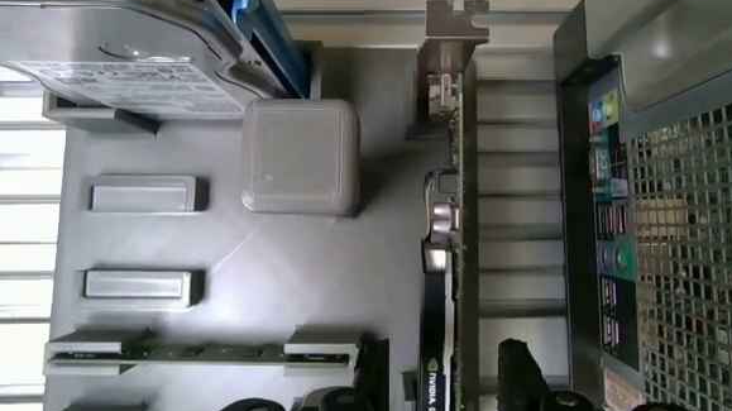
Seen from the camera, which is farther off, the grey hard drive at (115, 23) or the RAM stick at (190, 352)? RAM stick
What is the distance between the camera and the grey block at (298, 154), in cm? 12.2
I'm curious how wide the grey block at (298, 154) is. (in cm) 2.9
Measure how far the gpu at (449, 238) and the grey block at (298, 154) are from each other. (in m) 0.082
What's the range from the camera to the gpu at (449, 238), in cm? 18.6
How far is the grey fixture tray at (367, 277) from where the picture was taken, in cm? 25.8
